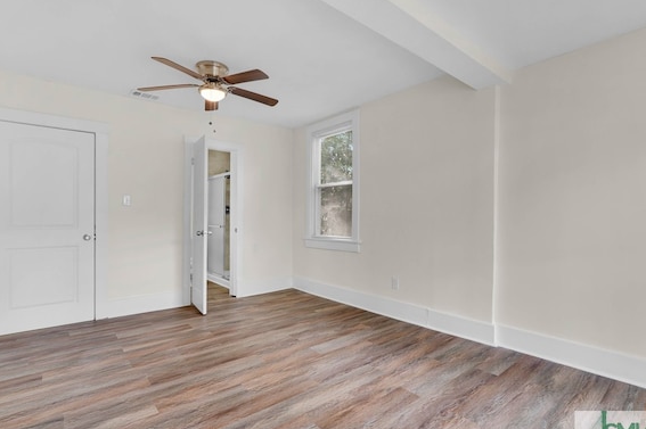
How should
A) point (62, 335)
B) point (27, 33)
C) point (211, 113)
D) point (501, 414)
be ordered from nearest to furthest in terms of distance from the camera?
point (501, 414), point (27, 33), point (62, 335), point (211, 113)

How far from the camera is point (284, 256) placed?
5232 mm

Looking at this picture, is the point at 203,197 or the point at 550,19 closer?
the point at 550,19

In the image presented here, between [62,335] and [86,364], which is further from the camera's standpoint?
[62,335]

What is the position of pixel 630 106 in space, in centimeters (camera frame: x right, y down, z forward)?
(213, -75, 231)

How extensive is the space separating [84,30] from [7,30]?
0.57 metres

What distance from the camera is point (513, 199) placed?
9.39 feet

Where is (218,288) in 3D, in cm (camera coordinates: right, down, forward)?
(-168, 119, 539)

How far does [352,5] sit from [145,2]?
4.36ft

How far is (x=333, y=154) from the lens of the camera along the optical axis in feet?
15.6

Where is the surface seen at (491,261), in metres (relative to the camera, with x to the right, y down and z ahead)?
(1.50, 0.42, 2.96)

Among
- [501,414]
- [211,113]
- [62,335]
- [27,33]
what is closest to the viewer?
[501,414]

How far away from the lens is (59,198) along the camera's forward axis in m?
3.49

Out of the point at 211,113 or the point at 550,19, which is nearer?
the point at 550,19

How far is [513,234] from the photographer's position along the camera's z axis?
2856 mm

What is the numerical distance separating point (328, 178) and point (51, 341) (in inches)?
139

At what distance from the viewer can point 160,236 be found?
411 cm

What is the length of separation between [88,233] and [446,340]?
3828mm

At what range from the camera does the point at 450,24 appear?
2296 millimetres

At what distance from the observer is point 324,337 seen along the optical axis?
3.17 m

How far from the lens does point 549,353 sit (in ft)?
8.65

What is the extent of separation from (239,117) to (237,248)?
1.83 metres

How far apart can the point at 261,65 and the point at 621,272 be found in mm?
3239
